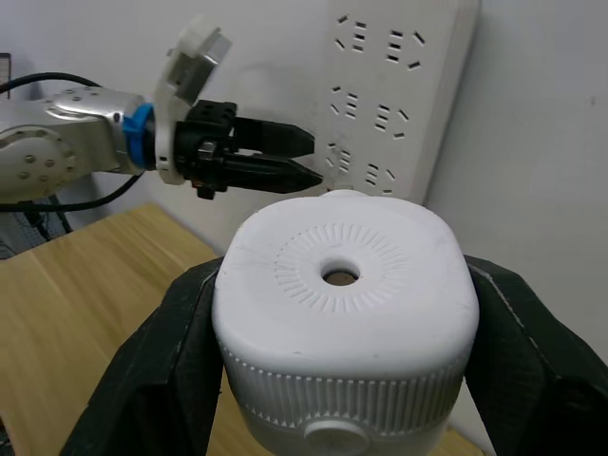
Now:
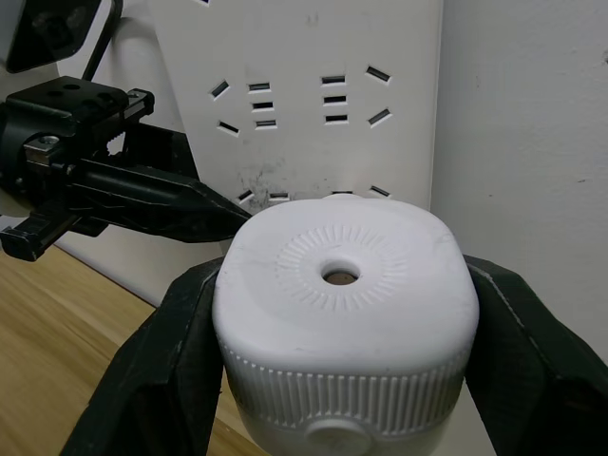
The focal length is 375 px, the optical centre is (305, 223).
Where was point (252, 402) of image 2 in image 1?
on the gripper
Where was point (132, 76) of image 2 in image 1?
[256, 80]
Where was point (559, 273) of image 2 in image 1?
[563, 255]
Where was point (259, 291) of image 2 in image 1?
moved
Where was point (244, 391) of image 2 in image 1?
on the gripper
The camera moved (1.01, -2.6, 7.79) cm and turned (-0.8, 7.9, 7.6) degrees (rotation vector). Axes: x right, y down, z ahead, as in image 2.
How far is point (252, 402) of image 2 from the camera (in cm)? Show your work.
In image 1: it moves with the camera, so can't triangulate
Depth by eye ~ 7.2 cm
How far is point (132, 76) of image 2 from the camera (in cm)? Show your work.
In image 1: (256, 80)
Lens distortion: small
Corrected for the turn = (256, 80) rotated by (0.8, -7.9, -7.6) degrees = (182, 81)
Shift in x = 182 - 132 = 50 px
Pixels from centre = 182 - 305 = -123 px
Depth = (focal length * move right - pixels from centre * move ahead) / shift = (375 * 1.01 - (-123) * 7.79) / 50 = (378.75 - (-958.17)) / 50 = 1336.92 / 50 = 26.7 cm
